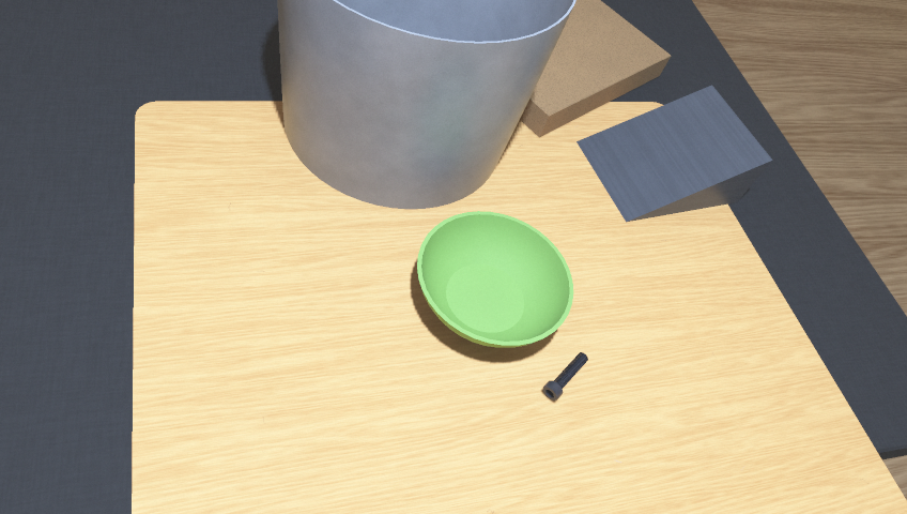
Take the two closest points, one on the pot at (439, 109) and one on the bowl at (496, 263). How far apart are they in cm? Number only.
3.2
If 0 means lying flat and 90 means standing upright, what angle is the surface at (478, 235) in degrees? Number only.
55
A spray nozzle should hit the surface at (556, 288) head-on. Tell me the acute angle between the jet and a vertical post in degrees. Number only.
61
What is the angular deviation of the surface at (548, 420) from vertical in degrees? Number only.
90
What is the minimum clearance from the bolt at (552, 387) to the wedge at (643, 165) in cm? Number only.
14.7
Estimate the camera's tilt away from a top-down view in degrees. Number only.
39
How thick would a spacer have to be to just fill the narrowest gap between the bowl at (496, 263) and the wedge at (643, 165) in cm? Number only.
10.9
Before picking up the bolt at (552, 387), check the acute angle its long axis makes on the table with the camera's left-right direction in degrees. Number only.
48
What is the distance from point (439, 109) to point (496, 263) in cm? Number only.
12.7
